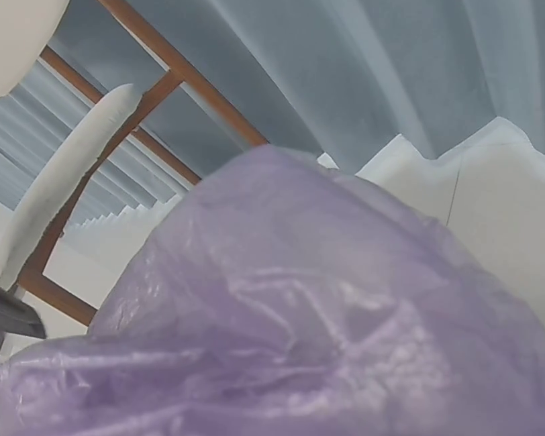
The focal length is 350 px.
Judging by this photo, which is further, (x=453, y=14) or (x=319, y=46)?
(x=319, y=46)

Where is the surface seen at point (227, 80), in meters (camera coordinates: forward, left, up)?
(0.677, 0.093, 0.263)

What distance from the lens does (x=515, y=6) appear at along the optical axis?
1.028ft

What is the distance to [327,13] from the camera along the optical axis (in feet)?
1.712

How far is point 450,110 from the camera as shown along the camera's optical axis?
0.505 metres

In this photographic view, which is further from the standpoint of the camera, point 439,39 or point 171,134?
point 171,134

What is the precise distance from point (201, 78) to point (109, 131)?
0.605ft

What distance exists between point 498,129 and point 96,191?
1485 mm

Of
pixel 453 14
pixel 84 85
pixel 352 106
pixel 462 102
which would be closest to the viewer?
pixel 453 14

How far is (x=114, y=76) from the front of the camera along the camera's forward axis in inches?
29.08

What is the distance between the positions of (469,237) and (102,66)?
2.598 feet

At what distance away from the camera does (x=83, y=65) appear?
72.3 cm

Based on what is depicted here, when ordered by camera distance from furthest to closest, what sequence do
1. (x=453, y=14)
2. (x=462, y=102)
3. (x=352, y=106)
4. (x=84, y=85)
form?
(x=84, y=85) → (x=352, y=106) → (x=462, y=102) → (x=453, y=14)

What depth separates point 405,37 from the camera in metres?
0.435

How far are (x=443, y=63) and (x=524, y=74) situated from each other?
120mm

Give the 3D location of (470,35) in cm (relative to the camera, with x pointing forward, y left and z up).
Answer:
(42.7, -26.4, 27.8)

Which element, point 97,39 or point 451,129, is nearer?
point 451,129

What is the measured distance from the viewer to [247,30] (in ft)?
1.740

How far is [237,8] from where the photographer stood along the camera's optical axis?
50.8 centimetres

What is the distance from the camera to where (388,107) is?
623 mm

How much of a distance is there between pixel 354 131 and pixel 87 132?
1.450 ft

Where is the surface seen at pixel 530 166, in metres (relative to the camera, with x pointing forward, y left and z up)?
(0.453, -0.399, 0.098)

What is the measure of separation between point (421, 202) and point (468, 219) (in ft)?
0.331
